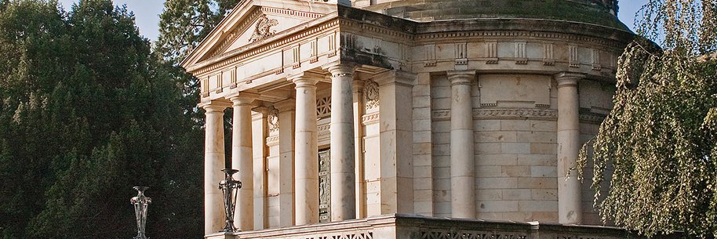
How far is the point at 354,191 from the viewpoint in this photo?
22.6m

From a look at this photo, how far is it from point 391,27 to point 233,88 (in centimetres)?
445

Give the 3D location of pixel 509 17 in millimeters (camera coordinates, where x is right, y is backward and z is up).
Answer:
(3112, -23776, 2105)

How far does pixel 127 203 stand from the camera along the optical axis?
34.2 meters

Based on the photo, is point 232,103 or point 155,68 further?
point 155,68

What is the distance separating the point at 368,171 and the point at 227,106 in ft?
15.1

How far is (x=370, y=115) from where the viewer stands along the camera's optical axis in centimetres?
2389

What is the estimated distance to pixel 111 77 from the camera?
117ft

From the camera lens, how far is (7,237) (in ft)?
105

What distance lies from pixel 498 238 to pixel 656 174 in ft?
8.31

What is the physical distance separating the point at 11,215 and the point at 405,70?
1500cm

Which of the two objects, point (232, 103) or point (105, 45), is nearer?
point (232, 103)

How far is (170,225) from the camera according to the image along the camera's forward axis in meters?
34.4

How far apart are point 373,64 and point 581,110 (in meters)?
4.72

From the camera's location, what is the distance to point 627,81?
18.3 m

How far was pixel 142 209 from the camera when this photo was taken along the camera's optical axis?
24.0 m

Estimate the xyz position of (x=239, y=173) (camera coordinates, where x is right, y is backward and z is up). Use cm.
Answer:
(-272, -2604, -124)

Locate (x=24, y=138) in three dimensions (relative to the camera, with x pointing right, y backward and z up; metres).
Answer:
(-9.78, -32.99, -0.55)

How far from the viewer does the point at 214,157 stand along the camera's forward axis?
2667cm

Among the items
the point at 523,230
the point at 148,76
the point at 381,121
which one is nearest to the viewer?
the point at 523,230

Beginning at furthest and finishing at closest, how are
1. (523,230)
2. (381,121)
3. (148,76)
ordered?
(148,76) → (381,121) → (523,230)

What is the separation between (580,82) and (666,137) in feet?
24.1

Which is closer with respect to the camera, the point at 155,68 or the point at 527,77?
the point at 527,77
